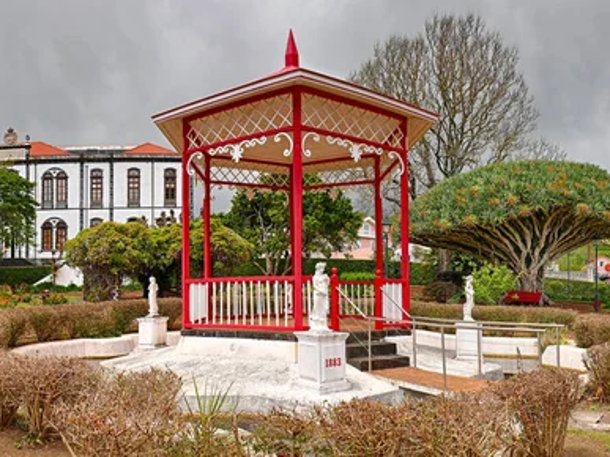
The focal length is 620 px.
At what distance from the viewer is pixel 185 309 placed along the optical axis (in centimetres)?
1114

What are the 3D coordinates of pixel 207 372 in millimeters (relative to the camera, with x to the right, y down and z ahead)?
(-1449, 2135, 9198)

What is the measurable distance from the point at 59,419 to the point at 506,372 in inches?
336

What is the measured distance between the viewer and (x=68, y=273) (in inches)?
1744

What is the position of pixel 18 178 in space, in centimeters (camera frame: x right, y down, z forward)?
(-2221, -385, 4758)

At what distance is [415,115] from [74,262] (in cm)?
1729

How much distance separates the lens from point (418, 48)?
103 feet

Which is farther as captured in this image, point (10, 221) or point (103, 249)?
point (10, 221)

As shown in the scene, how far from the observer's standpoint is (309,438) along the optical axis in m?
4.27

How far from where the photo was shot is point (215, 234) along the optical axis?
24393mm

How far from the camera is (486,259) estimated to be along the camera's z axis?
27.4 m

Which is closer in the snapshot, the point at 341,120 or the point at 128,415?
the point at 128,415

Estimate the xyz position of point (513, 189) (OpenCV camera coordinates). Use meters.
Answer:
(7.41, -1.38, 22.52)

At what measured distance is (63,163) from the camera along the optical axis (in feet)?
174

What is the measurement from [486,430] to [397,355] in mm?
6005

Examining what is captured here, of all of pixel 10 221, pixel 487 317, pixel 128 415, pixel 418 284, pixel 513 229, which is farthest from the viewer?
pixel 10 221

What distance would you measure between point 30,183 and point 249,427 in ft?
155

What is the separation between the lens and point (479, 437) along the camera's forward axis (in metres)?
4.16

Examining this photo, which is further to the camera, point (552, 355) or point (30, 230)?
point (30, 230)

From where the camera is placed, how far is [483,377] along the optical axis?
9251 mm

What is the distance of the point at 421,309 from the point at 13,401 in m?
12.2

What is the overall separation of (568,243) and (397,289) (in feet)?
53.2

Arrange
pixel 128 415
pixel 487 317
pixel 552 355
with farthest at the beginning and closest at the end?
pixel 487 317, pixel 552 355, pixel 128 415
